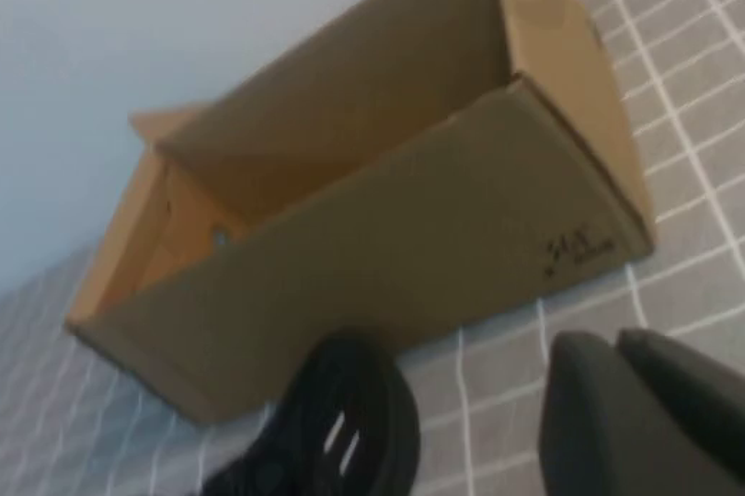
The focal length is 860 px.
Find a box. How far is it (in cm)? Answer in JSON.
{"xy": [425, 172], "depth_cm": 41.1}
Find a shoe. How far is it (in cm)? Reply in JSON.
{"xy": [318, 492], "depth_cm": 43.9}
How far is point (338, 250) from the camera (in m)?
0.453
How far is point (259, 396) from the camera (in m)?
0.553
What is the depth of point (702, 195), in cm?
42.9
